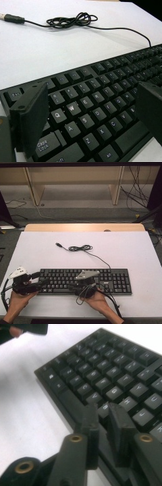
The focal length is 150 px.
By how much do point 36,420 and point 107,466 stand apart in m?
0.106

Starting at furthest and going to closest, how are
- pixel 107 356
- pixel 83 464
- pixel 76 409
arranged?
pixel 107 356 > pixel 76 409 > pixel 83 464

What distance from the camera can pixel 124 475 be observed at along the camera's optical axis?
99mm

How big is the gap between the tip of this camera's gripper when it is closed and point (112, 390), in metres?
0.046

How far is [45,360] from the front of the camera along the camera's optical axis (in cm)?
25.4

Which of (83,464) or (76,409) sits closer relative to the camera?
(83,464)

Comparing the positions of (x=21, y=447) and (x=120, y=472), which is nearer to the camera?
(x=120, y=472)

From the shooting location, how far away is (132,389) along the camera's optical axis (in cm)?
14.1

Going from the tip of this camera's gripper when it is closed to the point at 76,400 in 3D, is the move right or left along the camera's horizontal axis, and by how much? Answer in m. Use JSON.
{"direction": "left", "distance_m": 0.021}

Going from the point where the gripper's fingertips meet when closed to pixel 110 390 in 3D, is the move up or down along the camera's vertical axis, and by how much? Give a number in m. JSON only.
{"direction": "up", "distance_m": 0.021}

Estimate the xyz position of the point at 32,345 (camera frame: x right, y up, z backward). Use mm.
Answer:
(-98, 120, -300)

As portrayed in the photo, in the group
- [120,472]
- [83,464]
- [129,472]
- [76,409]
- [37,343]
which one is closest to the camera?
[83,464]

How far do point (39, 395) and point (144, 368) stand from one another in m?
0.139

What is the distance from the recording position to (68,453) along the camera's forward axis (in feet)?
0.195

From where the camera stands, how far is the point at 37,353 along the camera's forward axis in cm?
27.6

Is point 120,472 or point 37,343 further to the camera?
point 37,343

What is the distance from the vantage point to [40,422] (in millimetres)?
179

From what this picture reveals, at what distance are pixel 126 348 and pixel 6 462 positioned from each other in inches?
7.53

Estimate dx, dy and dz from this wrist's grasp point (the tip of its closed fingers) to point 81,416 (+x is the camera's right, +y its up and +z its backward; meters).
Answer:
(-0.015, -0.005, -0.028)

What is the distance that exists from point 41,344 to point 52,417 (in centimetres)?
18.0

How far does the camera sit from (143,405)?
0.132 metres

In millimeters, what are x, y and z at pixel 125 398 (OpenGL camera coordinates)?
(44, 6, -142)

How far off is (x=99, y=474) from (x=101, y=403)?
0.214 feet

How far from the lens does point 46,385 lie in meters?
0.194

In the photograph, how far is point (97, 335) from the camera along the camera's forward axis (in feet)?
0.717

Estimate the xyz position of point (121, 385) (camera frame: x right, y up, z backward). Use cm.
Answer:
(4.2, 2.0, -15.0)
